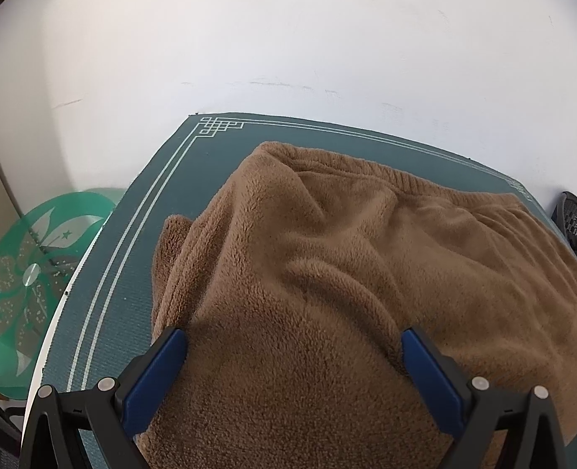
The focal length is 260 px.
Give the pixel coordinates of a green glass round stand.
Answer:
(34, 278)

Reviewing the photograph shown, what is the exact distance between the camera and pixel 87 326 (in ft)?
0.411

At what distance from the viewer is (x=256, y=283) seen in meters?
0.101

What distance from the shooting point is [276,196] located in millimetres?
128

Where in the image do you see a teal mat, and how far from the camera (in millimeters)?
(130, 228), 195 millimeters

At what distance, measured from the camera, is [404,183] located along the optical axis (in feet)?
0.624

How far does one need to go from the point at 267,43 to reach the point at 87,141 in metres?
0.447

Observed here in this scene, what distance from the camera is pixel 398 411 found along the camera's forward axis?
0.074 metres

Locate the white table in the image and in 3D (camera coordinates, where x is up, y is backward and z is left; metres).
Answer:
(298,52), at (0.294, -0.342, -0.014)

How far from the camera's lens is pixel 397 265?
125mm

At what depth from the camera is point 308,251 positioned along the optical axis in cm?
11.7

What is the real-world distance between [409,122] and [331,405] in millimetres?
465

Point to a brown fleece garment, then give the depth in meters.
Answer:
(340, 270), 0.110 meters

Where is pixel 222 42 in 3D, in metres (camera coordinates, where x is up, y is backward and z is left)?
(0.319, -0.329, 0.110)

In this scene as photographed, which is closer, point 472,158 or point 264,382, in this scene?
point 264,382

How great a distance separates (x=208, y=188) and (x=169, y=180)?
0.156 feet

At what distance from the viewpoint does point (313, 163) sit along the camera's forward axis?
0.598 ft

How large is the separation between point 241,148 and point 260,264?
0.248m

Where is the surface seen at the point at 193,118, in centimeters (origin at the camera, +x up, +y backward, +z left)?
(20.3, -39.6, 16.5)

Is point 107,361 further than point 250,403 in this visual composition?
Yes

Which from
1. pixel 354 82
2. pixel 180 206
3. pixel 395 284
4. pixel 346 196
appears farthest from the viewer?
pixel 354 82
